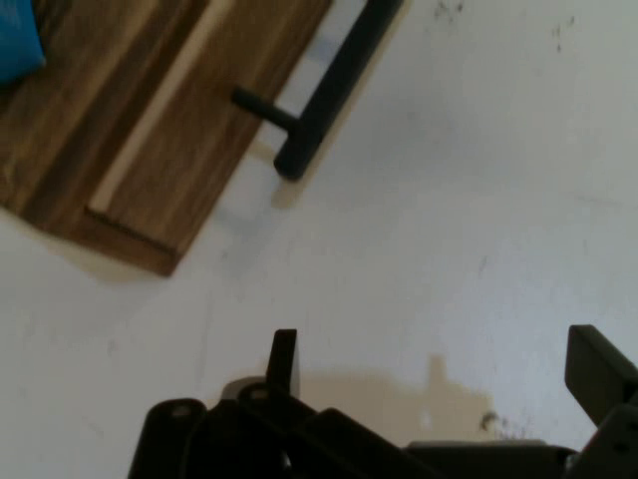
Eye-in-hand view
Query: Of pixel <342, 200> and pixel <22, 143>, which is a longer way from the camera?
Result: pixel <342, 200>
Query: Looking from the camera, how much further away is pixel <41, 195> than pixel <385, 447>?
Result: approximately 6.6in
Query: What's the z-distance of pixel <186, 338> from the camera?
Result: approximately 15.1in
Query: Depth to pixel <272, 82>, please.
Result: approximately 15.2in
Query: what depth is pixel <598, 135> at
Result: approximately 14.6in
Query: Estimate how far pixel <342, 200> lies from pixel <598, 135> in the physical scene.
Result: approximately 6.3in
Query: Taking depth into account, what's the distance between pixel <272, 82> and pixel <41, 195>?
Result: approximately 6.7in
